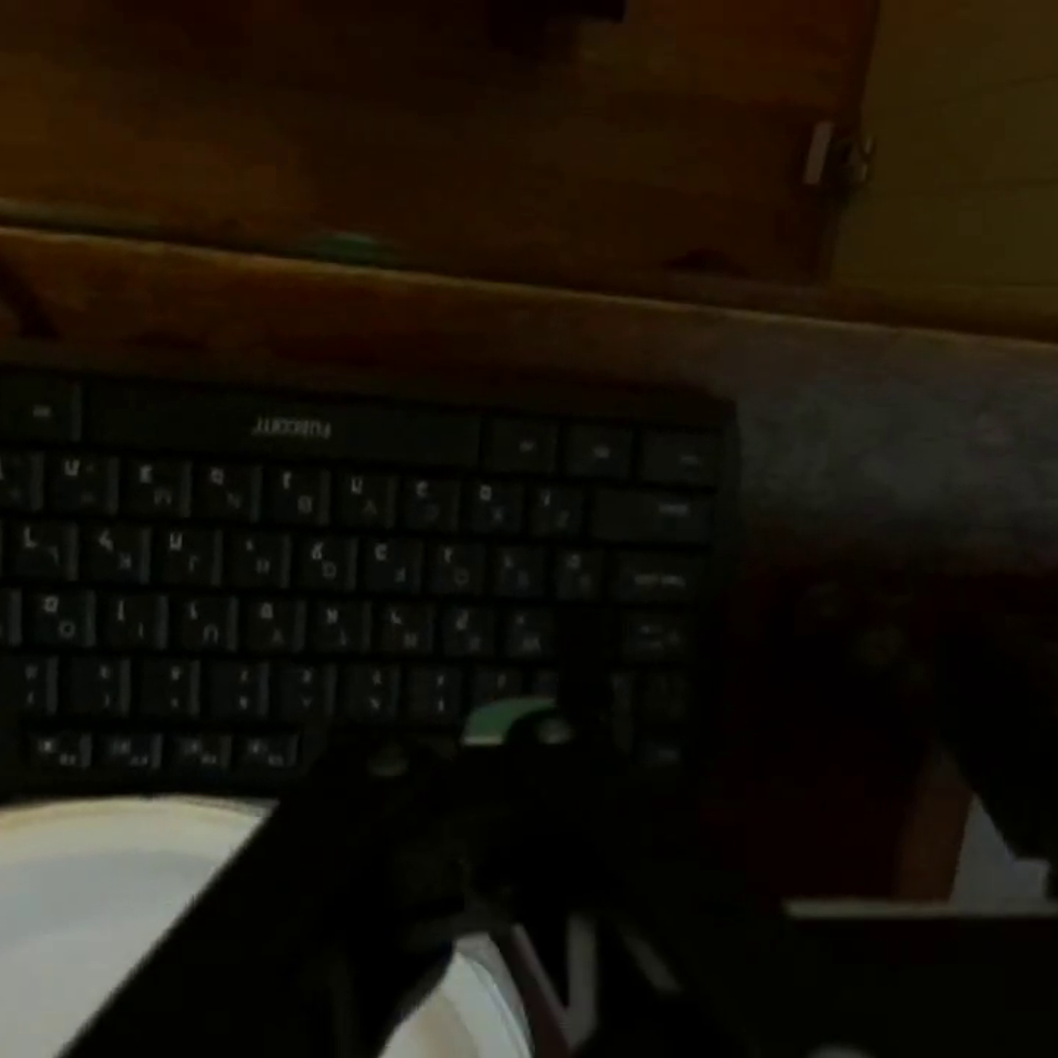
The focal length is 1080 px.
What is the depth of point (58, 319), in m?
0.310
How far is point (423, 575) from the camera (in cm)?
33.0
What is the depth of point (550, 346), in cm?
34.2
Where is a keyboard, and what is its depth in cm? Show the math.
Pixel: (49, 567)
Opposite edges: (189, 357), (189, 789)
Size in the image = 789 − 357 = 432 px
Physical size ≈ 12.8 cm
Depth = focal length × physical size ÷ size in the image = 1080 × 12.8 ÷ 432 = 32.0 cm
